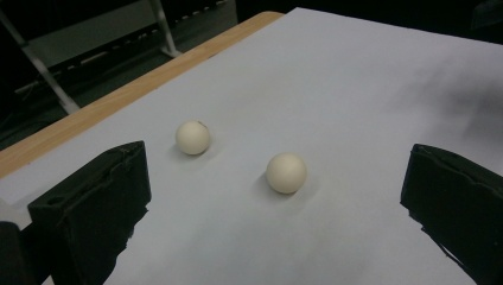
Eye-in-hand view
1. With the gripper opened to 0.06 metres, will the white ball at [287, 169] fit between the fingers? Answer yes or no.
yes
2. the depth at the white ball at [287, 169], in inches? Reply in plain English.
Measured from the camera, the white ball at [287, 169] is 9.3 inches away.
